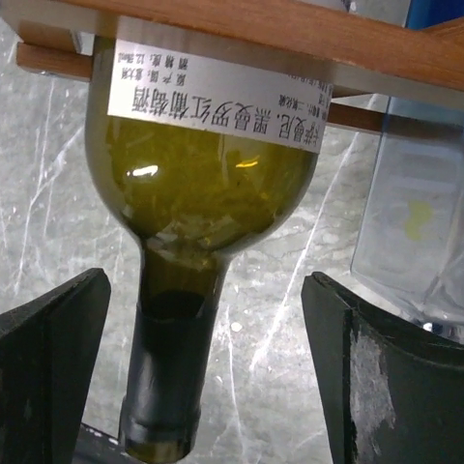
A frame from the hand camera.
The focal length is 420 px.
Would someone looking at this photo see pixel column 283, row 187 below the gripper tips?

No.

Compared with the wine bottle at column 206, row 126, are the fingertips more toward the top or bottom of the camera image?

Bottom.

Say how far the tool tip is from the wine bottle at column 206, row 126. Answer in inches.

Approximately 2.5 in.

